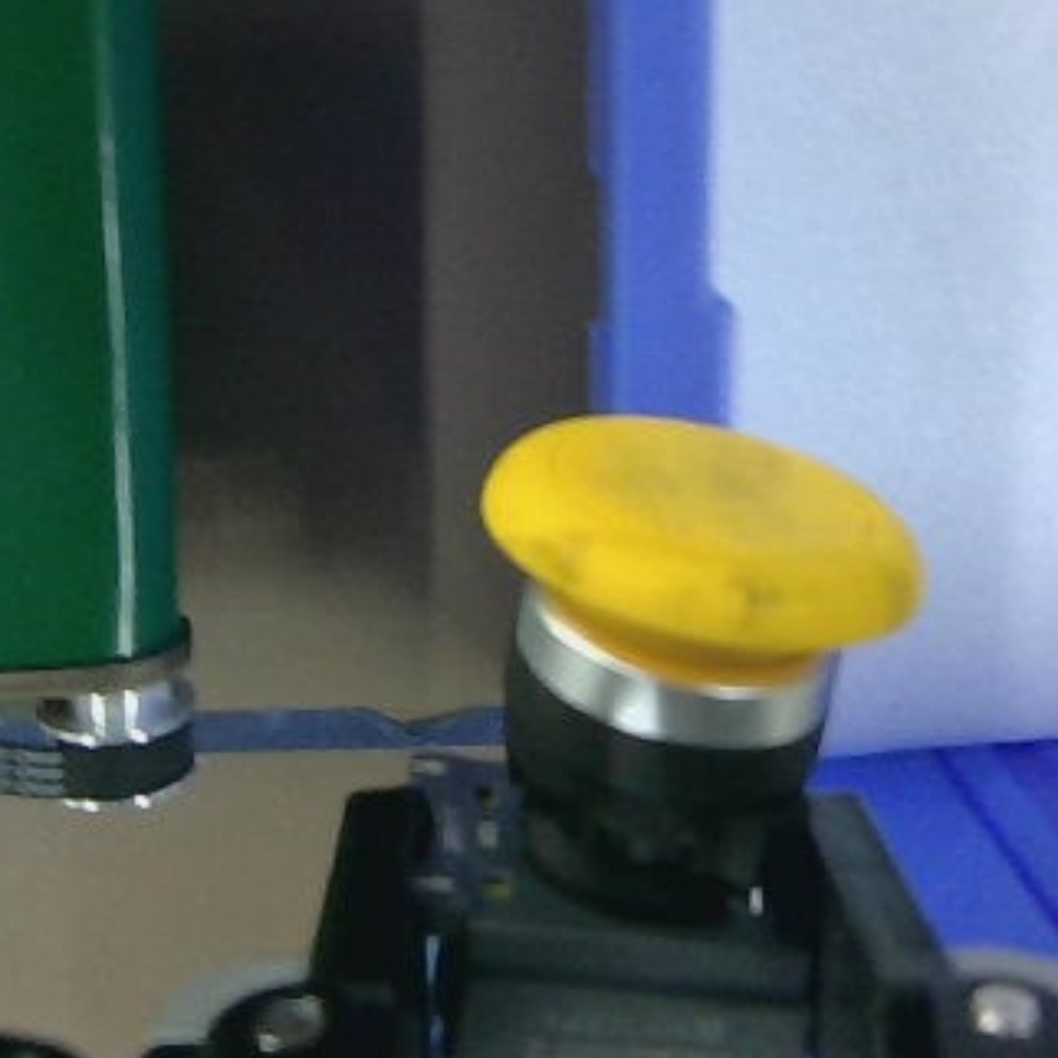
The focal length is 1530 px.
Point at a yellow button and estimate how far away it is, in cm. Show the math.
Location: (721, 560)
Endpoints: (485, 486), (905, 617)
Apparent size = √((905 − 485)² + (617 − 486)²) = 440 px
True size ≈ 4.2 cm
Depth = focal length × true size / apparent size = 1530 × 4.2 / 440 = 14.6 cm
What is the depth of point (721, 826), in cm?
14.0
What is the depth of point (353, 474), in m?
0.332
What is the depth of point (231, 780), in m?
0.348
